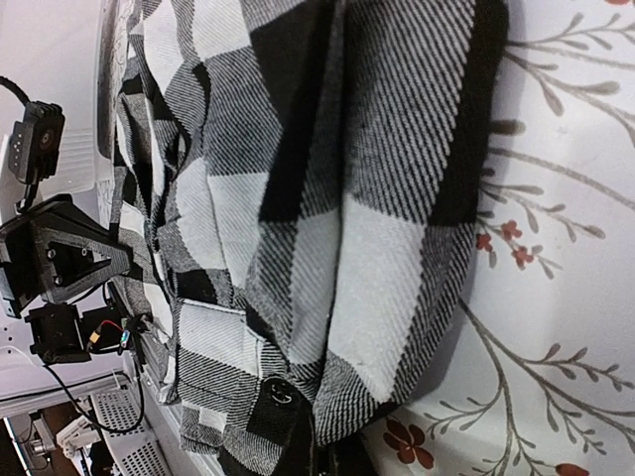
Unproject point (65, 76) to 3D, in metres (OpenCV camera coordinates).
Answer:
(-0.302, -0.190, 0.293)

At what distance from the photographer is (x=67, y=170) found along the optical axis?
32.0cm

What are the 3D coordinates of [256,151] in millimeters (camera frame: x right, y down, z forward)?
(-16, -21, 81)

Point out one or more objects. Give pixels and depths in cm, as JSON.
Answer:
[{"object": "cloth", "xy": [327, 198], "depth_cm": 6.6}, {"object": "black button", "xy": [274, 391], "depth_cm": 9.4}]

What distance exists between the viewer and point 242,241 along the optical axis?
0.09m

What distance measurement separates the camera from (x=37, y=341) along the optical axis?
13.14 inches

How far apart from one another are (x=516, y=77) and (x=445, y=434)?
85 millimetres

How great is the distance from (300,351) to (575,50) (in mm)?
84

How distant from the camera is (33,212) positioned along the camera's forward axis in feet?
0.61

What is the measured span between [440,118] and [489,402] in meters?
0.06

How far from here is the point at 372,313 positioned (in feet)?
0.21

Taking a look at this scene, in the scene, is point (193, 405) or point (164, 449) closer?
point (193, 405)

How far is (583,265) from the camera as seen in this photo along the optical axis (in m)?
0.05

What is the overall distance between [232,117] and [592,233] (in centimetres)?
8.5

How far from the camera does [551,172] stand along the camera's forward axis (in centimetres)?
5.0

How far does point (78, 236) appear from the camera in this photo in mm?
189

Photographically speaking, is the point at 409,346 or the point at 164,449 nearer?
the point at 409,346

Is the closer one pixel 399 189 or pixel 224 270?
pixel 399 189
